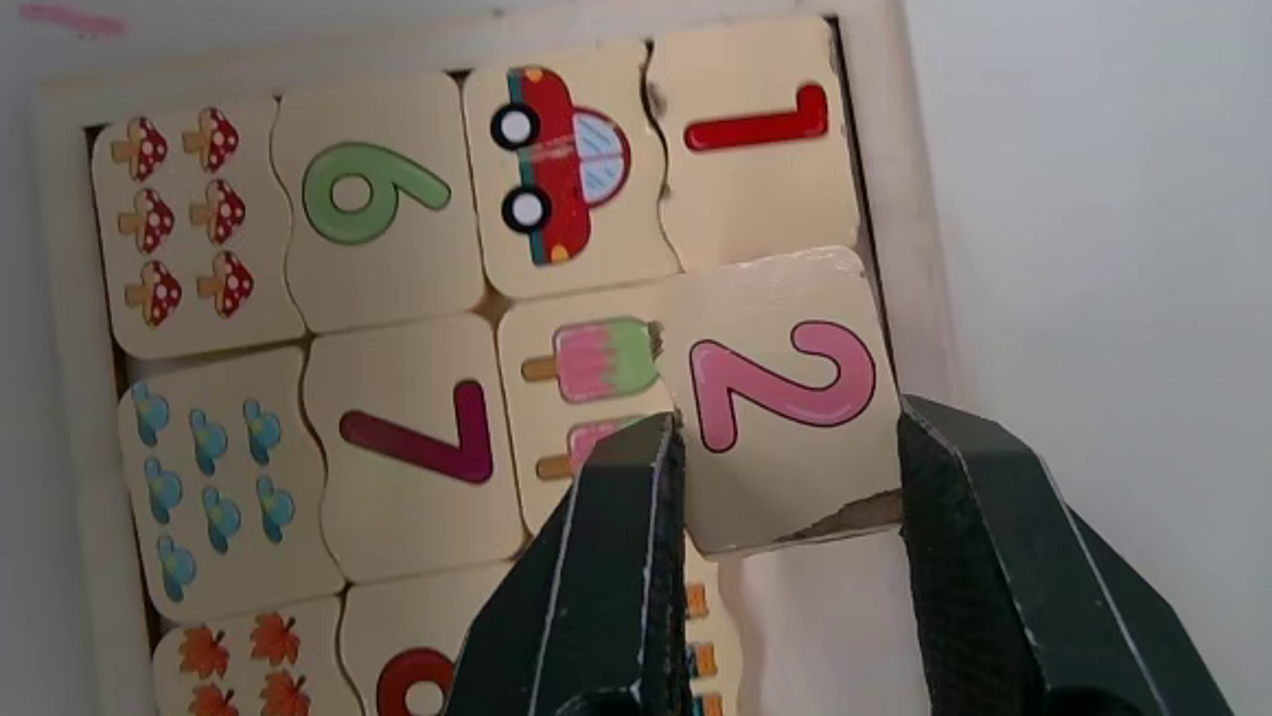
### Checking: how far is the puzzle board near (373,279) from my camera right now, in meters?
about 0.125 meters

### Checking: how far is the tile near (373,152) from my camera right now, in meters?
about 0.126 meters

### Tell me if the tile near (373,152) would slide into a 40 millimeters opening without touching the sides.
yes

